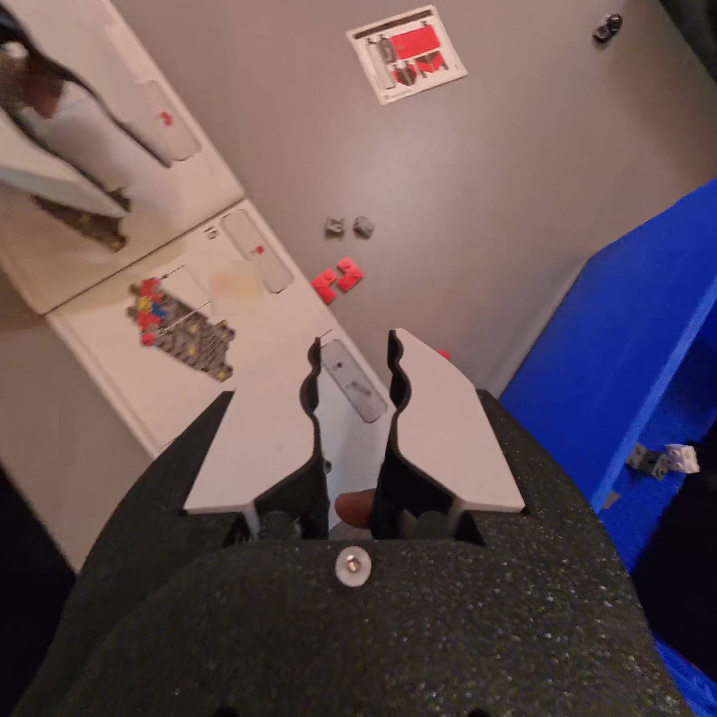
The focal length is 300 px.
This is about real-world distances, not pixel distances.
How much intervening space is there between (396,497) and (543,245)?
20.8cm

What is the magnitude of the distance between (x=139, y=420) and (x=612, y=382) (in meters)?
0.22

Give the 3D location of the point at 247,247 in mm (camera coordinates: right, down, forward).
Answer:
(-66, -66, 179)

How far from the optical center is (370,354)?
186 mm

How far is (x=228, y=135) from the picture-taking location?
183 millimetres

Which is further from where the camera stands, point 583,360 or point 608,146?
point 608,146

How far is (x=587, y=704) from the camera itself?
37 mm

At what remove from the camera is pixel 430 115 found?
20.1 centimetres

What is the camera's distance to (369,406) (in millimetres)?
183

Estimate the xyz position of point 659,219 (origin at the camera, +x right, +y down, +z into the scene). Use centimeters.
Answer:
(15.9, -7.4, 15.9)

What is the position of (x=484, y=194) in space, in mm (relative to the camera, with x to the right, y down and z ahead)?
(85, -111, 203)

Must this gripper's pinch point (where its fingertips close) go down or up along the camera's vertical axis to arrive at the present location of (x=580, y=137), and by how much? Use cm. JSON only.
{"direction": "up", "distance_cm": 14.9}

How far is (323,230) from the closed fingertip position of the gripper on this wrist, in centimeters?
8.5

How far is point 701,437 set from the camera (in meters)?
0.21

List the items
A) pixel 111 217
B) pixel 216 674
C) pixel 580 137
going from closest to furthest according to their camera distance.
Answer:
pixel 216 674 < pixel 111 217 < pixel 580 137

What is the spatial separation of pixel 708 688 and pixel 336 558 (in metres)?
0.22

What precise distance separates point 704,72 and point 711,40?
0.061ft

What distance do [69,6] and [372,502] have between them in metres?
0.24

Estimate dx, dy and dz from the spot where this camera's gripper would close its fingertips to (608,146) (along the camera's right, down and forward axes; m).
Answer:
(0.182, -0.144, 0.074)

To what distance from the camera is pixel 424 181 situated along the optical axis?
0.650 feet

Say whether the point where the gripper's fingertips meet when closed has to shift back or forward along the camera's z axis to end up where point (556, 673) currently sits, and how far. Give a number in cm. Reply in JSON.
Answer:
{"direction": "back", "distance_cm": 10.5}

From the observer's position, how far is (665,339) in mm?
102

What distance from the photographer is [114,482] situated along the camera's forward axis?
164 millimetres

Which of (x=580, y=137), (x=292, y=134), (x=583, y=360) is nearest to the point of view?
(x=583, y=360)

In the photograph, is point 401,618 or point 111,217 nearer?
point 401,618

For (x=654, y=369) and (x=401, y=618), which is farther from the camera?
(x=654, y=369)
